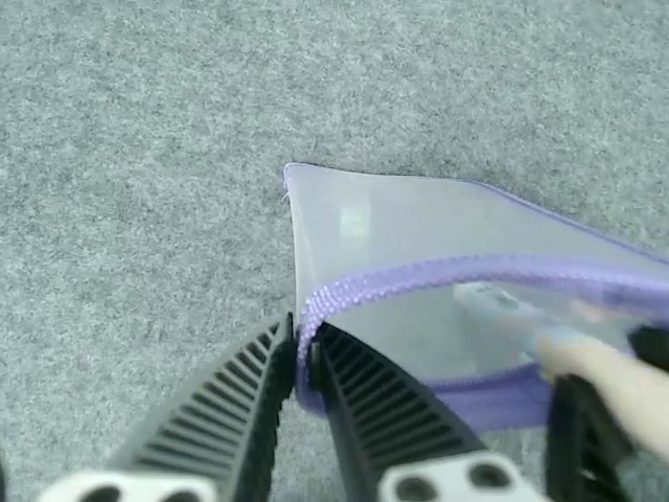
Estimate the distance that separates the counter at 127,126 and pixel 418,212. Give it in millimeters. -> 170 mm
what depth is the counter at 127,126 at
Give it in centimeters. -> 26.7 cm
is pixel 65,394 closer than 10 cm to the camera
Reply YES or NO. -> NO
